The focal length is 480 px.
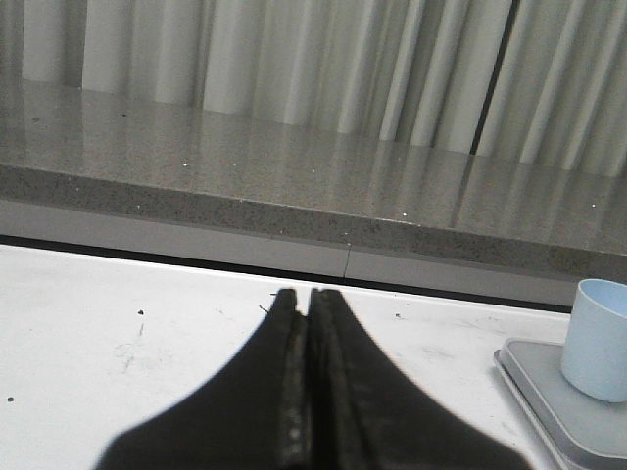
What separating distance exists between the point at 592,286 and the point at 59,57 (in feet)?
3.779

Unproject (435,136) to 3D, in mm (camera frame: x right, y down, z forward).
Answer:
(316, -200, 1255)

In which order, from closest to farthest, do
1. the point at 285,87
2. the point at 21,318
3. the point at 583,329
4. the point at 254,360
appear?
1. the point at 254,360
2. the point at 583,329
3. the point at 21,318
4. the point at 285,87

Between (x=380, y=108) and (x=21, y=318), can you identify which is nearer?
(x=21, y=318)

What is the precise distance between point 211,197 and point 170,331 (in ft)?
0.547

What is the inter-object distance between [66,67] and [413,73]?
0.828m

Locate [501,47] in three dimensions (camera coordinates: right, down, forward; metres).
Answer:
(0.454, -0.403, 1.176)

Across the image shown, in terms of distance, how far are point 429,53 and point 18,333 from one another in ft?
3.428

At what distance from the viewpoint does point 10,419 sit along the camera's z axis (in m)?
0.329

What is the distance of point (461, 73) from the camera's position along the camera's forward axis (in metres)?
1.188

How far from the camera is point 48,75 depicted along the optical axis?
3.631 feet

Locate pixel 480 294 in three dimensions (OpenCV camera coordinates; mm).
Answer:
(220, 107, 638)

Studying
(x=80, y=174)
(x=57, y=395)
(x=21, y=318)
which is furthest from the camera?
(x=80, y=174)

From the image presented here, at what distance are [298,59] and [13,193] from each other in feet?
2.409

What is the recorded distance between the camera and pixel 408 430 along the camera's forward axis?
6.3cm

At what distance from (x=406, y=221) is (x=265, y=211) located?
17.3 cm

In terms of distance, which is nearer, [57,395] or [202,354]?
[57,395]

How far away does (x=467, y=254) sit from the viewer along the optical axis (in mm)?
603

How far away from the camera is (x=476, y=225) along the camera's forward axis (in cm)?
62.6

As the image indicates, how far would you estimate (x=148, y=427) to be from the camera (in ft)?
0.201

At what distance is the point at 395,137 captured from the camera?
4.013ft

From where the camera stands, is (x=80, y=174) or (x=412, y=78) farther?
(x=412, y=78)

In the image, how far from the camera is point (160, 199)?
55.9 cm
